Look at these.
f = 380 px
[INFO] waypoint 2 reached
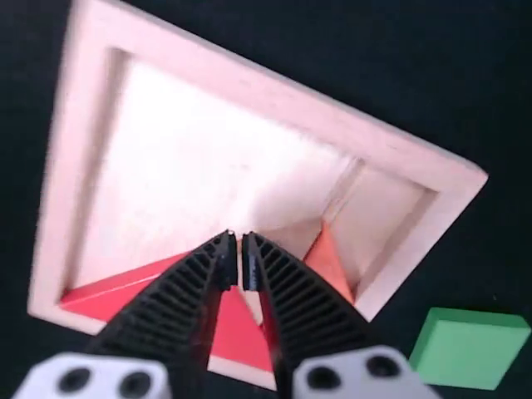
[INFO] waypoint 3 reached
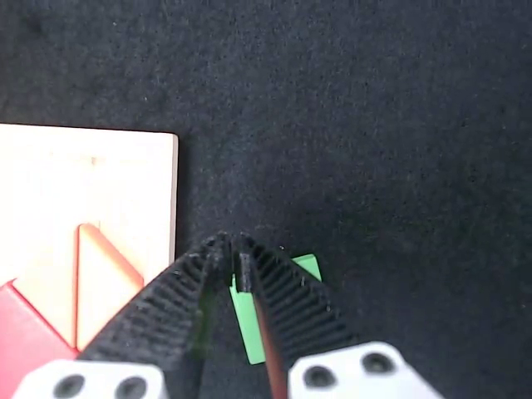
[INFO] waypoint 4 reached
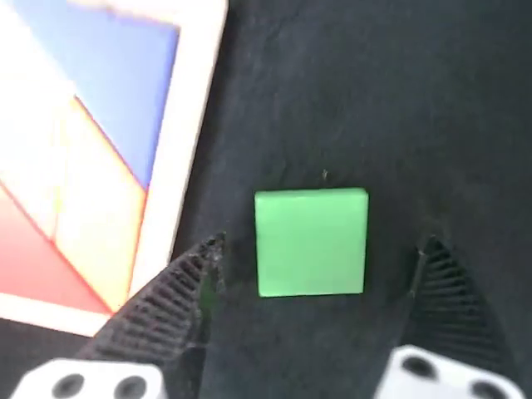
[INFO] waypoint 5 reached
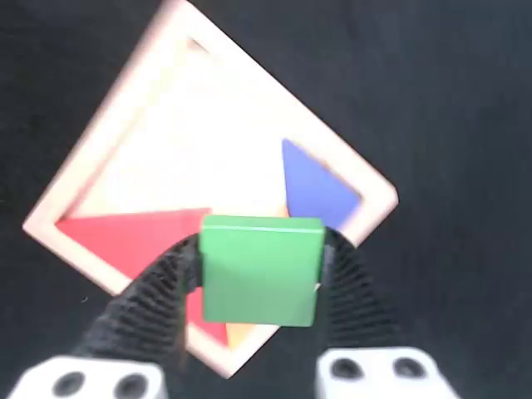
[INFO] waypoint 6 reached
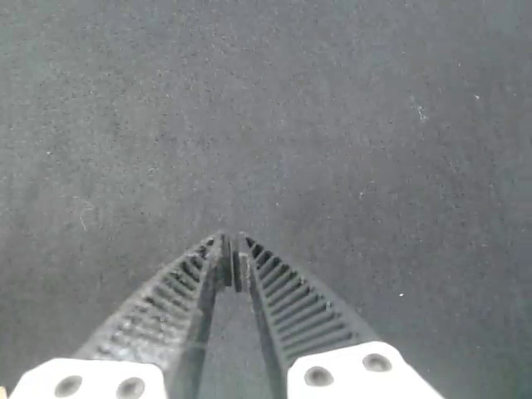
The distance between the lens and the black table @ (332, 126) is 18.6 cm.
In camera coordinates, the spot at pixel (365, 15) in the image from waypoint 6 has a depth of 19.6 cm.
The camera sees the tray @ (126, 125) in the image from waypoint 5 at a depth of 16.3 cm.
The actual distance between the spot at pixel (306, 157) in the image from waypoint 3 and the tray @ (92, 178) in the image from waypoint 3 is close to 8.7 cm.
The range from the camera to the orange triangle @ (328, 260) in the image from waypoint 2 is 13.3 cm.
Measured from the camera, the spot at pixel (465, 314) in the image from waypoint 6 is 16.7 cm away.
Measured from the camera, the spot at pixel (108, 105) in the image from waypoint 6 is 19.1 cm away.
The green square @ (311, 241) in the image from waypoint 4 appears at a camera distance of 12.5 cm.
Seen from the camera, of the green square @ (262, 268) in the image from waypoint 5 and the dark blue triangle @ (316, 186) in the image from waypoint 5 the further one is the dark blue triangle.
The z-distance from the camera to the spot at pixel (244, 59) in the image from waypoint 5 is 16.2 cm.
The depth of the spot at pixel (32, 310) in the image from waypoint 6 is 17.3 cm.
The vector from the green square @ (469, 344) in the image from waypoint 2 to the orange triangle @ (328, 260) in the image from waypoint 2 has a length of 7.1 cm.
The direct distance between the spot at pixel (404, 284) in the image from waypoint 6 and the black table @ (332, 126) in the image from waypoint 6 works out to 8.1 cm.
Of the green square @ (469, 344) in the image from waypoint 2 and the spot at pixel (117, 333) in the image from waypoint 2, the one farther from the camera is the green square @ (469, 344) in the image from waypoint 2.
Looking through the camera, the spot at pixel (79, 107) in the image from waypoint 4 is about 11.5 cm away.
